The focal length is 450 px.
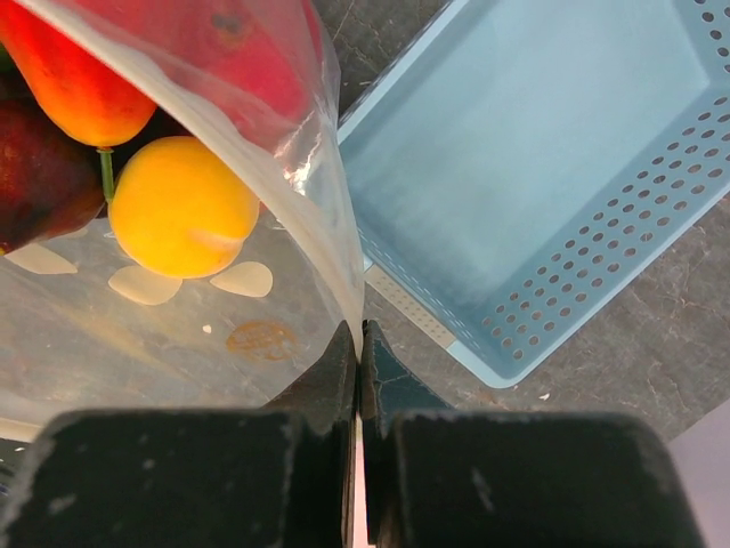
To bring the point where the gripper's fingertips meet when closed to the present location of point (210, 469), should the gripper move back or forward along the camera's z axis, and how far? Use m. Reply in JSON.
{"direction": "back", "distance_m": 0.118}

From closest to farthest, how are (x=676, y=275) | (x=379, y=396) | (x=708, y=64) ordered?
(x=379, y=396) < (x=708, y=64) < (x=676, y=275)

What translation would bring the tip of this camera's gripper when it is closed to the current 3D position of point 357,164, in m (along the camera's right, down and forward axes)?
(-0.003, -0.094, 0.163)

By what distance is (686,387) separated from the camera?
478 millimetres

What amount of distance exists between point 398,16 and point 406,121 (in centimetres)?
6.5

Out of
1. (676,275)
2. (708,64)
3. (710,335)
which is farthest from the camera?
(710,335)

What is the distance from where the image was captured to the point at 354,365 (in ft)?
0.344

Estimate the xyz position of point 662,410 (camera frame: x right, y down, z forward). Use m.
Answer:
(0.327, 0.148, 0.484)

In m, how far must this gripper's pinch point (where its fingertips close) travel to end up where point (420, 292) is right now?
0.196

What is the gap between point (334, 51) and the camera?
28.4 cm

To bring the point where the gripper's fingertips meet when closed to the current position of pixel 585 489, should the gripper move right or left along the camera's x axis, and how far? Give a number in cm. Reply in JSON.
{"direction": "right", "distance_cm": 1.7}

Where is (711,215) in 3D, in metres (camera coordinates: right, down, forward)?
(0.312, -0.054, 0.397)

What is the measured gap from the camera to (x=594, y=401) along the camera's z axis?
0.456 metres

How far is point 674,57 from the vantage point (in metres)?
0.329

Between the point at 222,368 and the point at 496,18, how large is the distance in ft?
1.054

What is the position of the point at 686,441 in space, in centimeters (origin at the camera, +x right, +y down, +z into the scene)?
(38.3, 19.7, 52.5)

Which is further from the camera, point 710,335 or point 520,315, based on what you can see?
point 710,335

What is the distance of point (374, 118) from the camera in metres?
0.303

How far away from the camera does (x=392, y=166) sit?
1.042 feet

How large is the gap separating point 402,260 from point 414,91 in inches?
4.79

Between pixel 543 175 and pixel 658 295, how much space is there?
0.186 meters

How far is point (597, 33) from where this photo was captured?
31.2cm

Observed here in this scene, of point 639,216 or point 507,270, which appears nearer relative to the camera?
point 639,216

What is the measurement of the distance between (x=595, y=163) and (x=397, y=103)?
0.556 feet

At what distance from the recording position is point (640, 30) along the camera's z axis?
12.45 inches

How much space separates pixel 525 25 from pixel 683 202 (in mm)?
160

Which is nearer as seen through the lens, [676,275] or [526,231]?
[526,231]
